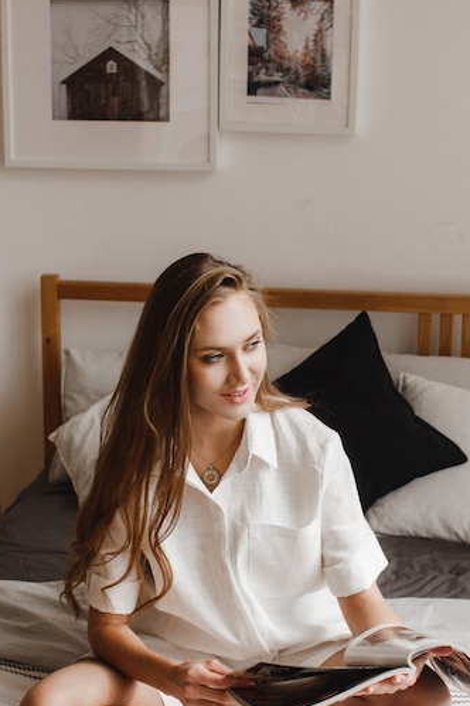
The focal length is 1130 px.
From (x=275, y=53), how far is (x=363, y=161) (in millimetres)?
326

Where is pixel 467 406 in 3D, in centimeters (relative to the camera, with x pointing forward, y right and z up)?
(240, 49, -11)

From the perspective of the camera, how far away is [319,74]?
266cm

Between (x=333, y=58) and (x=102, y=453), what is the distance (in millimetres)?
1407

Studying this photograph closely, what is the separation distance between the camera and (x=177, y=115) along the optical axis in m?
2.71

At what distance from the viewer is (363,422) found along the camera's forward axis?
2.34 metres

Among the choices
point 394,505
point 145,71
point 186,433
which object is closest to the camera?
point 186,433

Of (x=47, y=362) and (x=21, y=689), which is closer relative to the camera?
(x=21, y=689)

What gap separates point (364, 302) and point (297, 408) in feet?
3.45

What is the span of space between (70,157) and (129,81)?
0.23 metres

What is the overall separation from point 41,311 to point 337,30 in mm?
971

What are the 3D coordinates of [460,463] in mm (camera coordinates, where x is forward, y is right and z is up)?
(2307, 460, -225)

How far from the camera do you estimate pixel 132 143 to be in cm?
273

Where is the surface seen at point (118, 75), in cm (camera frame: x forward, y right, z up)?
(271, -28, 66)

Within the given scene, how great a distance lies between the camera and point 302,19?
263cm

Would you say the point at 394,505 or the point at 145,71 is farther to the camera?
the point at 145,71

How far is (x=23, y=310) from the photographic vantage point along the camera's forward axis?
9.36ft

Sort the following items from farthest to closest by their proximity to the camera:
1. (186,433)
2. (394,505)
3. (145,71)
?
(145,71) > (394,505) > (186,433)

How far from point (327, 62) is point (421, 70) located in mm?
218

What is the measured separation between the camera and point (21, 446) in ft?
9.59

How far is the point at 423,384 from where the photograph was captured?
2491 mm

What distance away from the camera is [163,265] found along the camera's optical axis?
280 cm

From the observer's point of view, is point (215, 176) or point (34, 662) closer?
point (34, 662)
